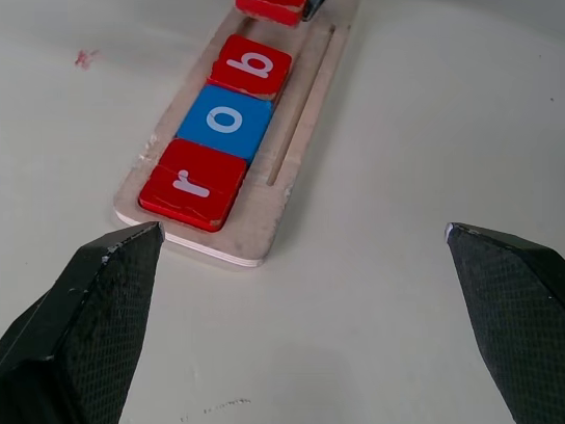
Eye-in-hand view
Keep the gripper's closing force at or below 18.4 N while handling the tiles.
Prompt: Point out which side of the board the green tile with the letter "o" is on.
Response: The "o" tile is blue, not green.

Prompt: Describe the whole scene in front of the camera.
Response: A pale wooden board with rounded corners lies on a light, slightly marked surface, holding a row of coloured letter tiles. Another red piece is partly cut off at the top of the view. Two dark, textured gripper fingers reach in from the lower left and right.

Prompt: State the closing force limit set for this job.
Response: The closing force limit is 18.4 N.

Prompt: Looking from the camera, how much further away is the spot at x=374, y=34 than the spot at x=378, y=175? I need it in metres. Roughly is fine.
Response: 0.04 m.

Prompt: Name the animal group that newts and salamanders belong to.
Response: Amphibians

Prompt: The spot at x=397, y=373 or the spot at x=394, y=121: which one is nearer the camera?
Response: The spot at x=397, y=373.

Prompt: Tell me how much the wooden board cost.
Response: I can't tell what the board cost from a photo.

